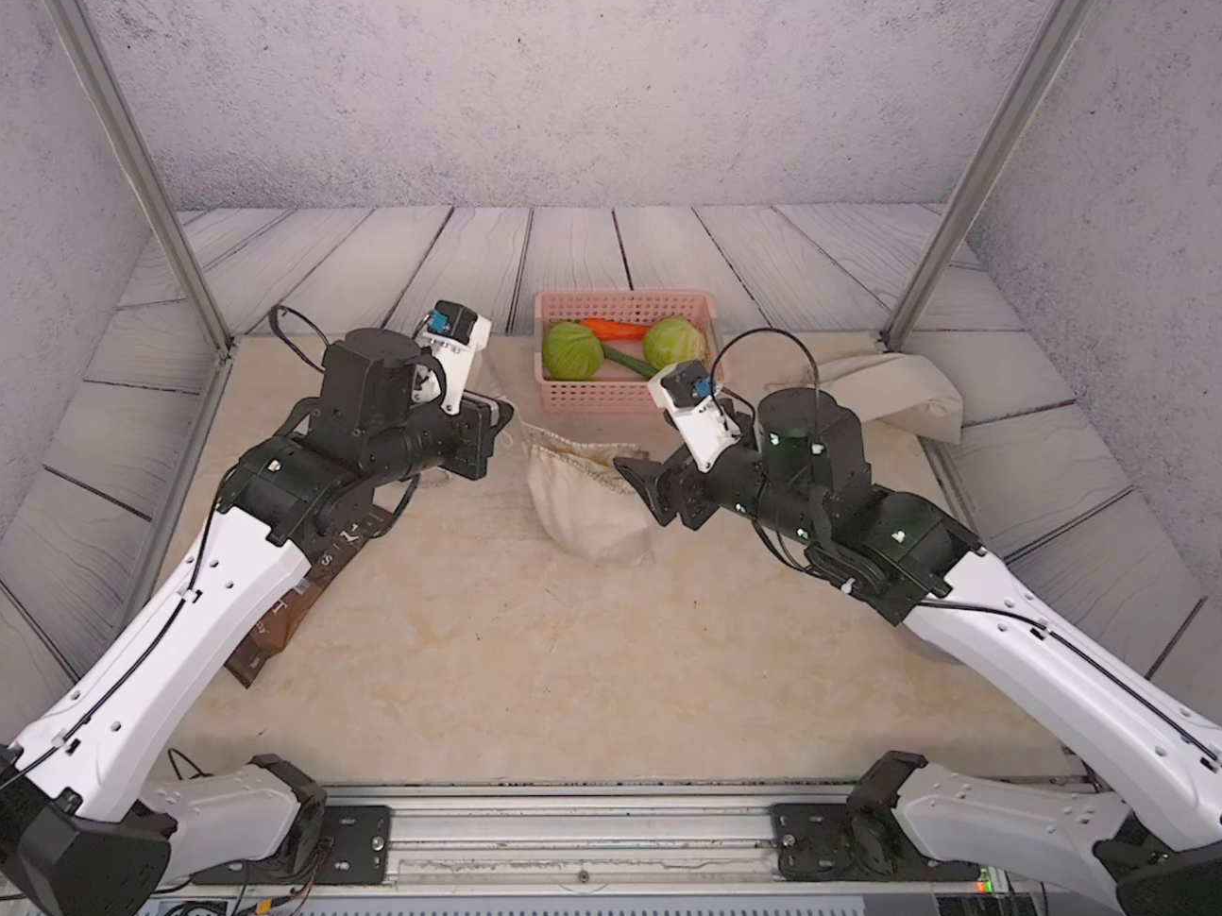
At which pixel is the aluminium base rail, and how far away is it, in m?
(465, 841), 0.758 m
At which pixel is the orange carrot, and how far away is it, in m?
(605, 329), 1.220 m
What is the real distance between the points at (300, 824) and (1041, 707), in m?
0.598
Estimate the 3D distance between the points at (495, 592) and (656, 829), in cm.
32.4
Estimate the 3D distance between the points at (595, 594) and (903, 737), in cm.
38.2
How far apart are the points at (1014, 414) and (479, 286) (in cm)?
80.4
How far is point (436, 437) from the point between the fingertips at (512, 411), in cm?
12.6
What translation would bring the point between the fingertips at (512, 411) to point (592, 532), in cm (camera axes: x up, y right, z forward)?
-14.3, 9.1, 12.0
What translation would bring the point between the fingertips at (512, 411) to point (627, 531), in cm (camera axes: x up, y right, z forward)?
-14.1, 13.1, 11.7
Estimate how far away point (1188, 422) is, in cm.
72.8
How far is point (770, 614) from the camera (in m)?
0.913
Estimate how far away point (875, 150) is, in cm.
101.1
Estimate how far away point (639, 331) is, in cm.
120.3
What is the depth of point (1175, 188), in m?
0.737
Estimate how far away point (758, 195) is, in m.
1.065
